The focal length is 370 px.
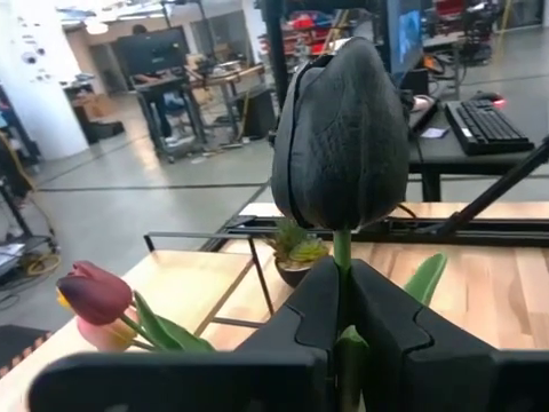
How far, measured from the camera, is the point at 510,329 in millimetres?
514

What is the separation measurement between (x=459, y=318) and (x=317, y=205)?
56.9 cm

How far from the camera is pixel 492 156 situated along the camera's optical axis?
89.8cm

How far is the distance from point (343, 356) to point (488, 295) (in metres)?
0.621

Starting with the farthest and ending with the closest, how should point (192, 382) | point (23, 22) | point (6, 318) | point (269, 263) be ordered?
point (23, 22)
point (6, 318)
point (269, 263)
point (192, 382)

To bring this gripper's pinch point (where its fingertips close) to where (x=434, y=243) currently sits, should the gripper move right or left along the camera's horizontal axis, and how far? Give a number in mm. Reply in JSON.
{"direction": "right", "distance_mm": 311}

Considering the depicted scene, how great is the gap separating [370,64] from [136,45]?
15.018ft

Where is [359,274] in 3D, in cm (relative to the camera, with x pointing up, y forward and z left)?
(-1.7, 9.0, -2.1)

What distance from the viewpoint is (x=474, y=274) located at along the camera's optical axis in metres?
0.634

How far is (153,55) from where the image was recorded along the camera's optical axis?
4.190 metres

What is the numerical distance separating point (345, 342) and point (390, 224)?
2.516ft

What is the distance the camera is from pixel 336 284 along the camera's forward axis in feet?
0.276

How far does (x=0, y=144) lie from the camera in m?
2.762

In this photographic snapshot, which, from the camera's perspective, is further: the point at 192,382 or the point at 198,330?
the point at 198,330

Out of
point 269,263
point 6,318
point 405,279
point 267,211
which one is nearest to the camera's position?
point 405,279

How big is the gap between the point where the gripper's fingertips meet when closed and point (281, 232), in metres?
0.614

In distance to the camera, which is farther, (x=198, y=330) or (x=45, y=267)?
(x=45, y=267)

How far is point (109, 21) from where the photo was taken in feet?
15.233

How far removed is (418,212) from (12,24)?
4801 millimetres

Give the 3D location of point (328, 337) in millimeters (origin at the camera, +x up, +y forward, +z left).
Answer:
(-22, 62, -9)

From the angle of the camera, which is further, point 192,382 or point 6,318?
point 6,318

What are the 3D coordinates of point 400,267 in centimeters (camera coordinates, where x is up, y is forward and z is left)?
(-11.9, 69.9, -24.6)

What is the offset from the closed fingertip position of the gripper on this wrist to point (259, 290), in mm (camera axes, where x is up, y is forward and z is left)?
(-147, 634, 49)

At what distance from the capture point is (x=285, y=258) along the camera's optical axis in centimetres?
71.0

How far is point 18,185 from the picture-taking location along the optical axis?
3.058m

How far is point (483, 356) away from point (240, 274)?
1.705 feet

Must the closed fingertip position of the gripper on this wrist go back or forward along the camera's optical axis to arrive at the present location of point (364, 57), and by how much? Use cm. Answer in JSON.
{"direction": "back", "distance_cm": 2.0}
